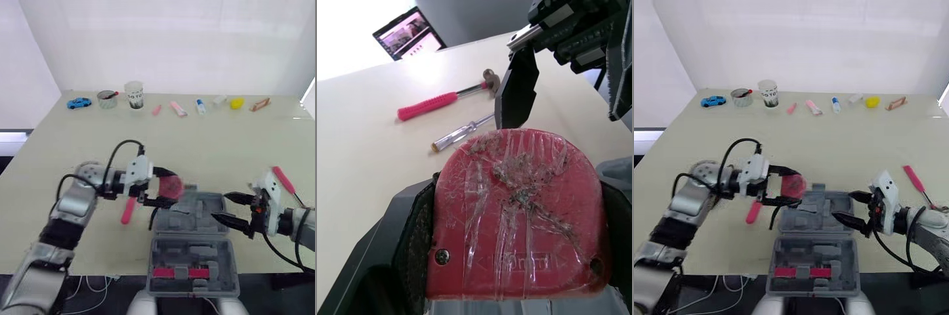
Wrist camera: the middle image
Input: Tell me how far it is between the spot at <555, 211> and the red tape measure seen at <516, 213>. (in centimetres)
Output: 1.2
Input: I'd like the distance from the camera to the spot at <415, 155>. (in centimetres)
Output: 34.0
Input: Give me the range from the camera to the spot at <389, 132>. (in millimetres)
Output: 400
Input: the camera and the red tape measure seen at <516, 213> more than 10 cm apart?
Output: No.
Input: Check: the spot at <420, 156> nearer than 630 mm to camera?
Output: Yes.
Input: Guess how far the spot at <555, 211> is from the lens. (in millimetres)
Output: 81
